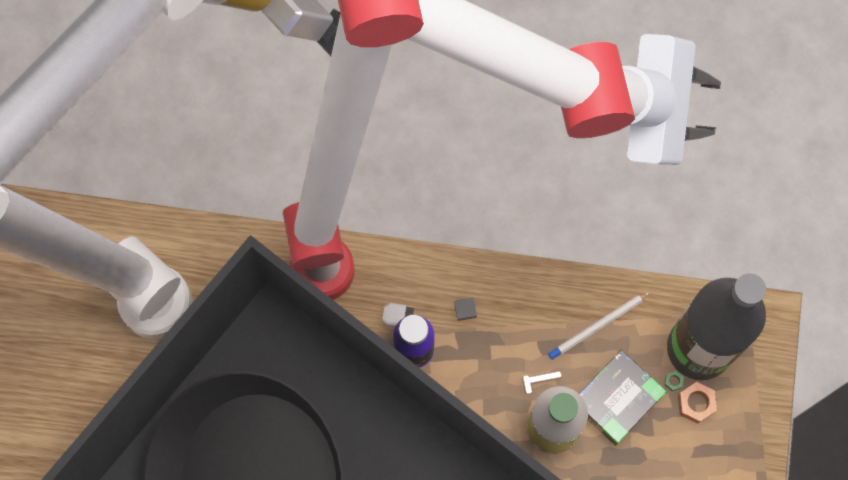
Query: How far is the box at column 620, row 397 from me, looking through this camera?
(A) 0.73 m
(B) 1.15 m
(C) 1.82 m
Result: C
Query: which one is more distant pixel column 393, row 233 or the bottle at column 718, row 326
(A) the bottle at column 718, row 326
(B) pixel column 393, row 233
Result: B
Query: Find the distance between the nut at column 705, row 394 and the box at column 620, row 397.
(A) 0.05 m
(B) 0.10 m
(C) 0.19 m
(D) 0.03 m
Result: B
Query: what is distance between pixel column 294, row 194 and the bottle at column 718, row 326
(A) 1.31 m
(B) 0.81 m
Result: A
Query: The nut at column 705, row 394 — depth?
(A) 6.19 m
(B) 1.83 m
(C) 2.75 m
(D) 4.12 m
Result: B
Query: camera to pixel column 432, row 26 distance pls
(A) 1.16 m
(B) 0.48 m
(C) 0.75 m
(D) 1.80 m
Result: A
